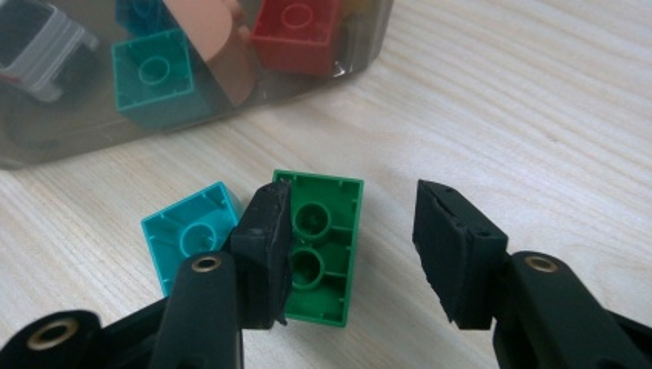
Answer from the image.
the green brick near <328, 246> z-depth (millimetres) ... 101
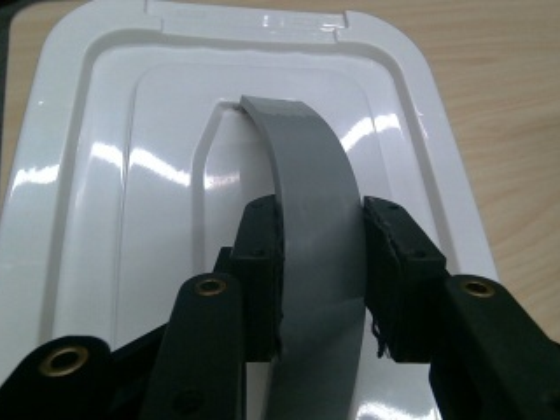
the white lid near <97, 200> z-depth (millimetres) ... 118
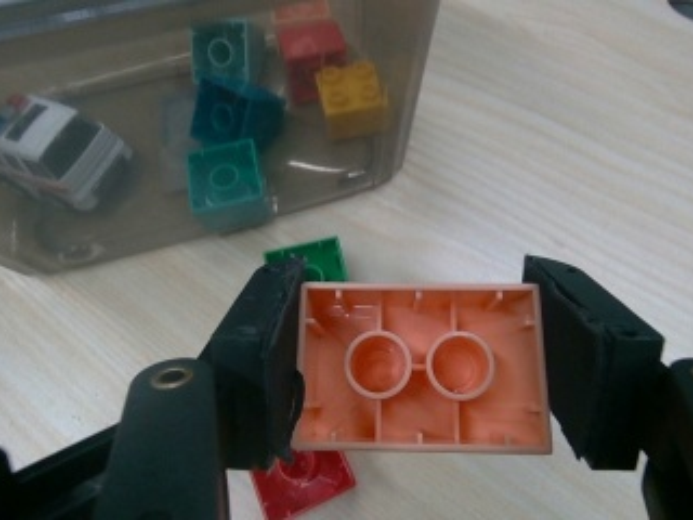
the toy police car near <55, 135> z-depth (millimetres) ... 142
